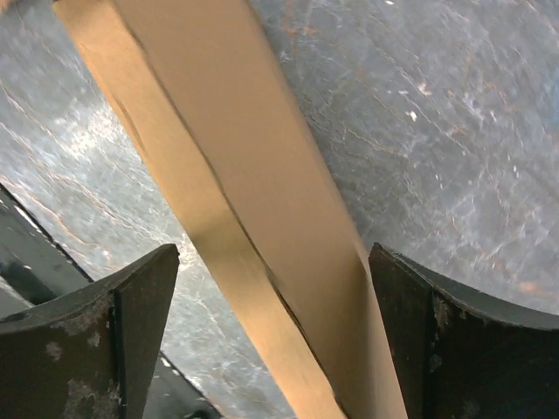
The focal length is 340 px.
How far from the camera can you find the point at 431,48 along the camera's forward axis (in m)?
0.298

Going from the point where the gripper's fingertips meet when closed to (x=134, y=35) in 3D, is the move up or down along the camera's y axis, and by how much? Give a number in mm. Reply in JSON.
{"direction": "up", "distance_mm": 79}

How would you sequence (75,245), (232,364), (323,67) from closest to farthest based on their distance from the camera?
1. (323,67)
2. (75,245)
3. (232,364)

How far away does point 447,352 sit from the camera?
0.085 m

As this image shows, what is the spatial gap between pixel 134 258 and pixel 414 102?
308 mm

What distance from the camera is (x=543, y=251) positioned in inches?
13.99

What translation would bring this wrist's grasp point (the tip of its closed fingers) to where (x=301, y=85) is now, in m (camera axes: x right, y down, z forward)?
(0.023, -0.129, 0.154)

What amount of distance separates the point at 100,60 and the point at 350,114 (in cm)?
23.1

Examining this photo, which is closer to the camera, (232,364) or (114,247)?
(114,247)

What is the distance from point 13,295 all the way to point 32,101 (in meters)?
0.195

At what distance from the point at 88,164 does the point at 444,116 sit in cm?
33.3

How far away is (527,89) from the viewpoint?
0.310 m

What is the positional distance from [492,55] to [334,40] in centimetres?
14.3

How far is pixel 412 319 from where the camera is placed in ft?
0.347

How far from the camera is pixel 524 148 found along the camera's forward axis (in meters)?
0.325

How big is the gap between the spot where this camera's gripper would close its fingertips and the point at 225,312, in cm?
23.7

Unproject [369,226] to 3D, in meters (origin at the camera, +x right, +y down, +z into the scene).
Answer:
(0.091, 0.016, 0.341)

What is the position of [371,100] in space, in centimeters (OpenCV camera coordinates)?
(8.5, -9.9, 30.9)

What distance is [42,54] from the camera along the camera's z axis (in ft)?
0.949

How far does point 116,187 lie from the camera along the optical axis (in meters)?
0.322

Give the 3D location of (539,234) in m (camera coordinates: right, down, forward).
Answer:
(0.271, 0.025, 0.350)

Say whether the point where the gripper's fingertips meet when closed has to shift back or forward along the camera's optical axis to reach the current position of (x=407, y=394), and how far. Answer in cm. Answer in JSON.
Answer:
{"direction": "back", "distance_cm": 3.8}

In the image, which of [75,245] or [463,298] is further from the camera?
[75,245]

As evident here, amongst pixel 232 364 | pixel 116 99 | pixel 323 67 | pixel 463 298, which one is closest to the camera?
pixel 463 298

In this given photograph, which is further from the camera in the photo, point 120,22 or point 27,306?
point 27,306

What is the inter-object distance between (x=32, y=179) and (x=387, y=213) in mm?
341

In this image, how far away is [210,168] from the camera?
128mm
